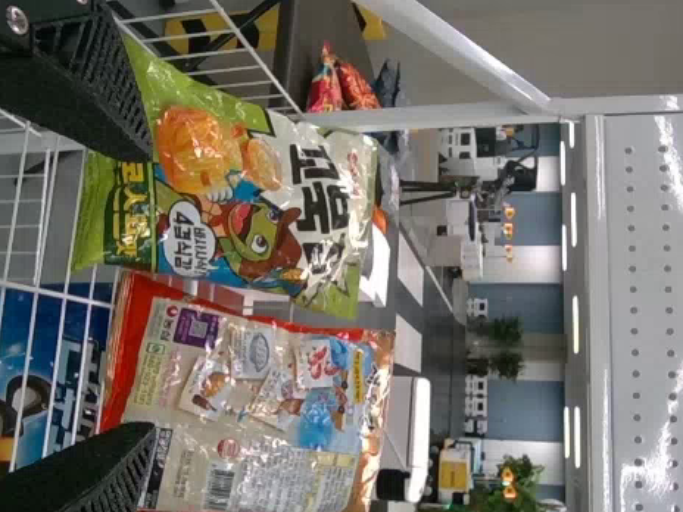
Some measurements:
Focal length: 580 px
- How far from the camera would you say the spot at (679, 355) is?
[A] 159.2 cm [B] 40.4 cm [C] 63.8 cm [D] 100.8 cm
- [B] 40.4 cm
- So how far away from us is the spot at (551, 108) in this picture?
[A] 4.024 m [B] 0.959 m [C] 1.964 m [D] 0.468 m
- [D] 0.468 m
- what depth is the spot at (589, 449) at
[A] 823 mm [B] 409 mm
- [B] 409 mm
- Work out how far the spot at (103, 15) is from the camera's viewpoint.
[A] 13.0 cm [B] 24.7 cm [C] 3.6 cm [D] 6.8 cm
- [A] 13.0 cm
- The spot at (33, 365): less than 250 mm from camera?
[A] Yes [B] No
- [B] No
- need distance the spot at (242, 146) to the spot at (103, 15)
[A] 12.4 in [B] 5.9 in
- [A] 12.4 in
